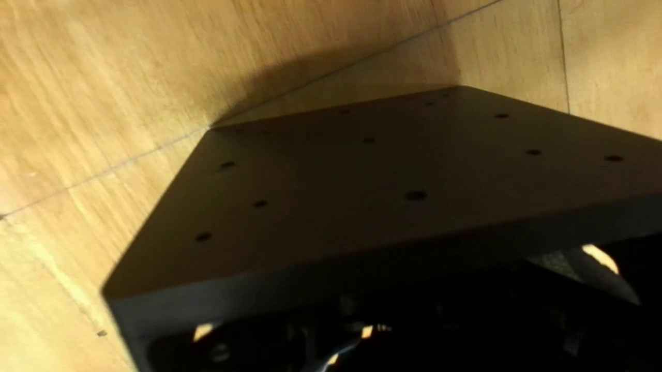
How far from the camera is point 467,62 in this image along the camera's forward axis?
0.646 feet

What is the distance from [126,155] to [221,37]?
77mm

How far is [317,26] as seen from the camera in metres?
0.181

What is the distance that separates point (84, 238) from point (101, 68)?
3.65 inches

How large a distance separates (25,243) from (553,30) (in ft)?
0.984

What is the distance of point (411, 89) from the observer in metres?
0.198

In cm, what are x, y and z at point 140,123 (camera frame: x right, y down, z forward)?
(-9.5, -3.2, 18.7)

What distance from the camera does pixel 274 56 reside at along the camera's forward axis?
18.4 cm

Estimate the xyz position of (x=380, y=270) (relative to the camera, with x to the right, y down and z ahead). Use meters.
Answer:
(0.009, 0.015, 0.067)

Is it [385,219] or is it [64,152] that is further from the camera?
[64,152]

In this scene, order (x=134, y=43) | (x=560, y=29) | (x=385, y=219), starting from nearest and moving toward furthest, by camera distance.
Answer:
(x=385, y=219), (x=134, y=43), (x=560, y=29)

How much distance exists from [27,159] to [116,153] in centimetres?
4.2

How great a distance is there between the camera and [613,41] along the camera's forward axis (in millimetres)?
203

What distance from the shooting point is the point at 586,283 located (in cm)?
11.1

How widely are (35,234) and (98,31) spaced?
0.113 m

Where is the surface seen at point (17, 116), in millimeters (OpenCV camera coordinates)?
(-148, -34, 179)

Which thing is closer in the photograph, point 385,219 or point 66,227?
point 385,219

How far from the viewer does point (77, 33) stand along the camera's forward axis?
0.555 ft

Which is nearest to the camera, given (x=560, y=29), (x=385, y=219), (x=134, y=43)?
(x=385, y=219)

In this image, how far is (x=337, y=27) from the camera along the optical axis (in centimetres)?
18.2

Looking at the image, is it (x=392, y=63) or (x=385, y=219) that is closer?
(x=385, y=219)

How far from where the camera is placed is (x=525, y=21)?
0.632 ft
